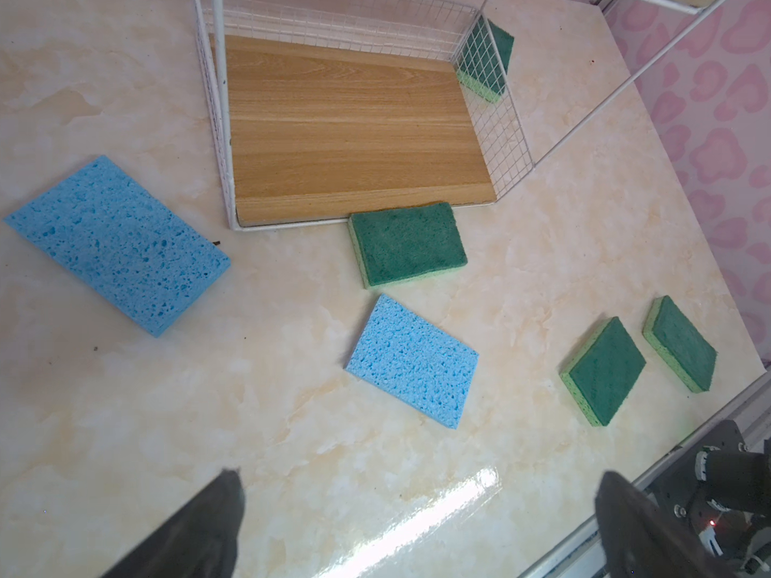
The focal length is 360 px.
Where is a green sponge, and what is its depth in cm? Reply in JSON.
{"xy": [674, 338], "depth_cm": 49.8}
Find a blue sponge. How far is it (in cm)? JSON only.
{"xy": [95, 222], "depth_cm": 26.7}
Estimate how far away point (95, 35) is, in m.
0.317
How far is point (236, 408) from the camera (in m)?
0.284
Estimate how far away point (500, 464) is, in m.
0.363
